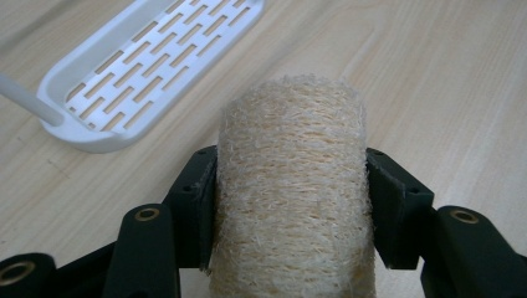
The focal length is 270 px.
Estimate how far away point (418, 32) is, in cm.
18.1
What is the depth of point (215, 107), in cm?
16.2
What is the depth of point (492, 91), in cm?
16.3
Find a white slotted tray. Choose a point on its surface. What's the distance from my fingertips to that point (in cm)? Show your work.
Where the fingertips would meet: pixel (286, 167), depth ≈ 11.4 cm
White slotted tray: pixel (114, 85), depth ≈ 16.7 cm
Ahead = object depth - fingertip depth = 16.7 - 11.4 = 5.3 cm
Right of the fingertips ≈ -10.2 cm
Down from the fingertips ≈ -4.7 cm
Straight-line distance = sqrt(ahead^2 + right^2 + down^2) = sqrt(5.3^2 + (-10.2)^2 + (-4.7)^2) = 12.4 cm
